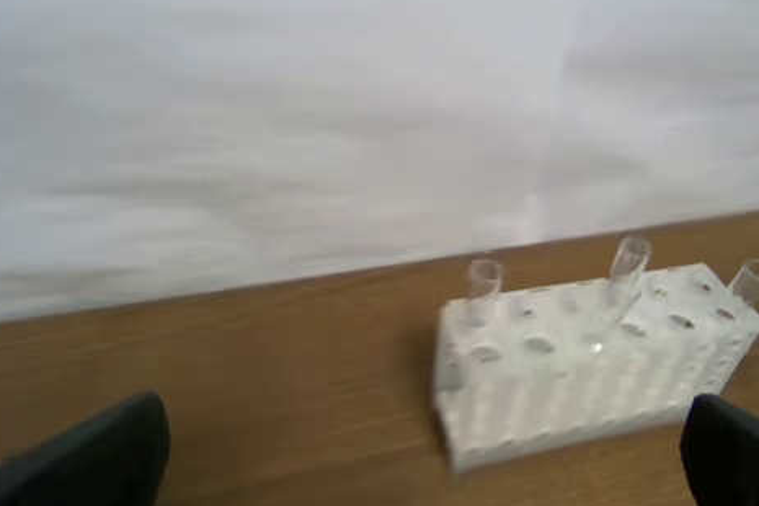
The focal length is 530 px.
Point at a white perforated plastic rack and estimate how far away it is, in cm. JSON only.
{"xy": [542, 389], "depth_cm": 27.8}
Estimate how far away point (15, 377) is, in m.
0.36
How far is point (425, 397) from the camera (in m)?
0.36
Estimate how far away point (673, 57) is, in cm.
40.9
